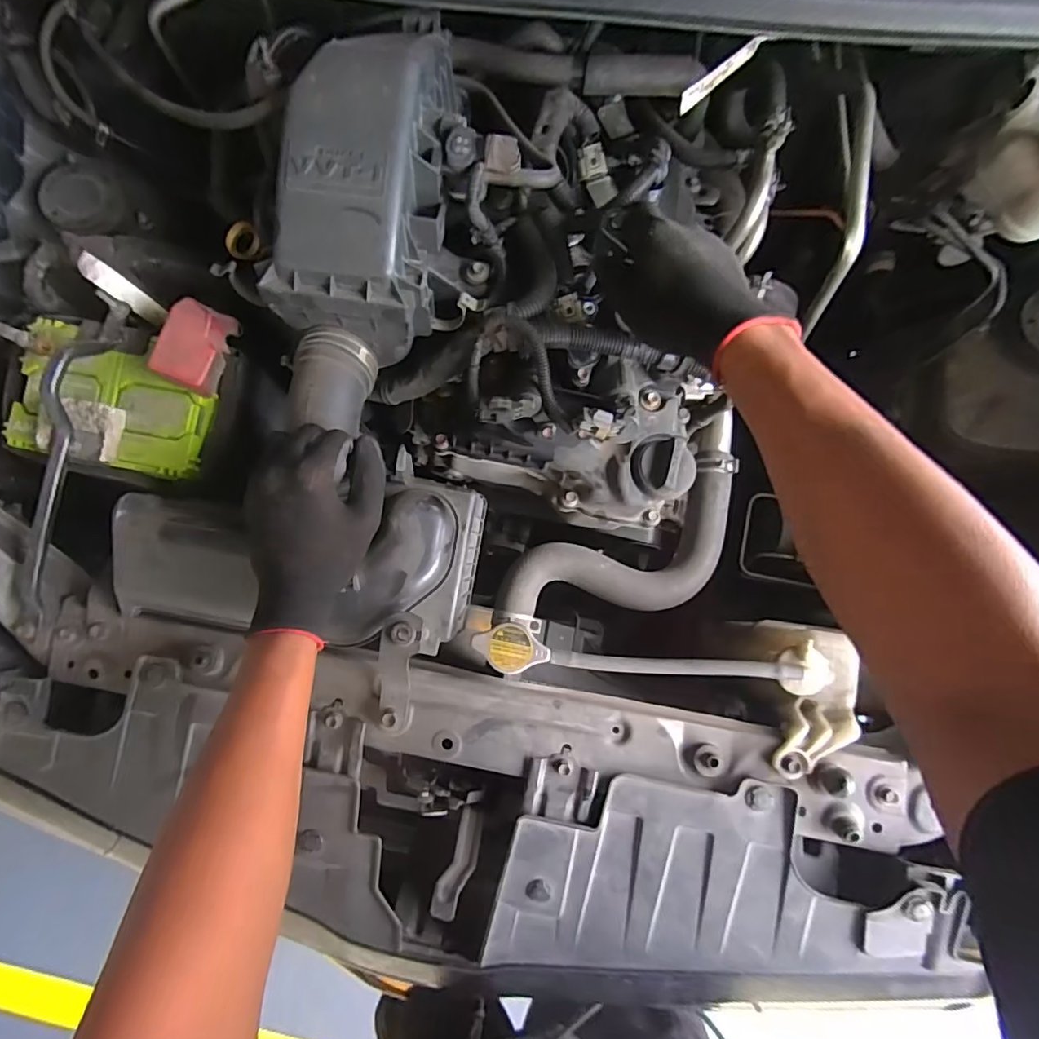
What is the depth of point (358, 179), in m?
0.372
